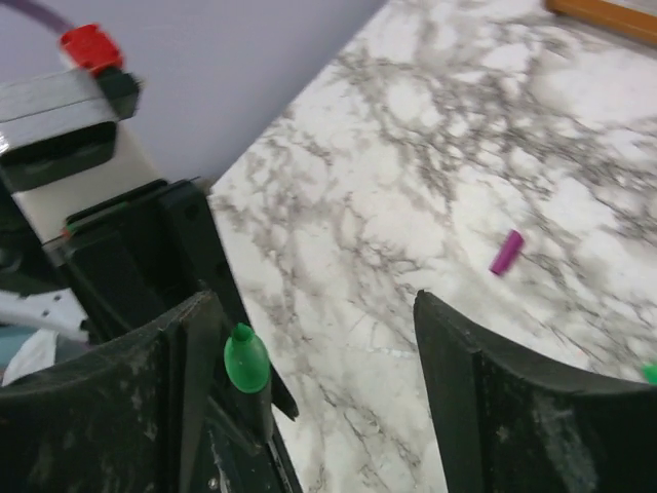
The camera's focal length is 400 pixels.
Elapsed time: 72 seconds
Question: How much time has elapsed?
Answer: 72 seconds

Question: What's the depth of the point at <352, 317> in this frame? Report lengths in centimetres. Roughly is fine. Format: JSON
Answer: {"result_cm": 43}

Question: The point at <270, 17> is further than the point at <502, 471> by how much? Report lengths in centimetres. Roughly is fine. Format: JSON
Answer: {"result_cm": 54}

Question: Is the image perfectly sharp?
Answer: No, the image is somewhat soft, especially on the dark parts close to the camera.

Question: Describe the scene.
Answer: A white marble-patterned surface with grey veins is seen past two dark gripper fingers at the bottom of the view. A small magenta cylindrical piece lies on the surface, with a bit of green at the right edge and a brown-orange object in the top right corner. On the left is black mechanical equipment, with a rounded green tip in front of it.

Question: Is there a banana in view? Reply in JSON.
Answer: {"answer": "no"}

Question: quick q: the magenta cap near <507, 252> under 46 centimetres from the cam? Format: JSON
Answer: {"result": true}

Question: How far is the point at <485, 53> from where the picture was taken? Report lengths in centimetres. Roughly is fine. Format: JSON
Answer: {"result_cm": 47}

